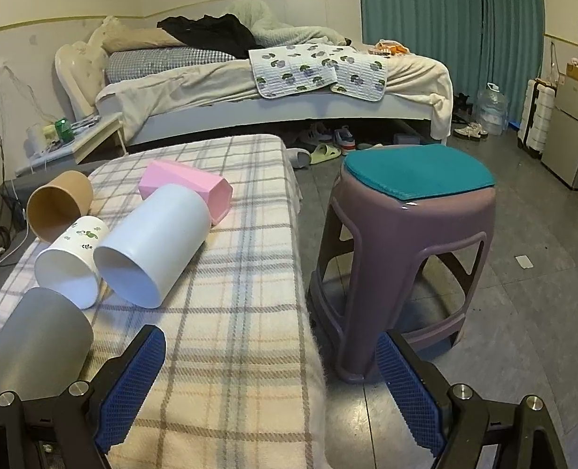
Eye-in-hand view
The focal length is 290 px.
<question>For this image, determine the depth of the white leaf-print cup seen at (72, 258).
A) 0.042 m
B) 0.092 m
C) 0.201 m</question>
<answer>C)</answer>
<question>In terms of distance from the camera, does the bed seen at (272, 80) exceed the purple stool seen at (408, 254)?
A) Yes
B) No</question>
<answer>A)</answer>
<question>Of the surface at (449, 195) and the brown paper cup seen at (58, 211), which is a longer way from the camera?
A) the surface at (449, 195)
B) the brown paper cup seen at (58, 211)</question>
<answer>A)</answer>
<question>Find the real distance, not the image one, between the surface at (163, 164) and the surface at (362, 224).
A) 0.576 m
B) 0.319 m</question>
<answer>B)</answer>
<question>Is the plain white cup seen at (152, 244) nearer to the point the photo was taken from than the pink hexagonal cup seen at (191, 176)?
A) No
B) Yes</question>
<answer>B)</answer>
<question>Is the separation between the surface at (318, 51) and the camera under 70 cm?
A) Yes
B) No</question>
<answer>B)</answer>
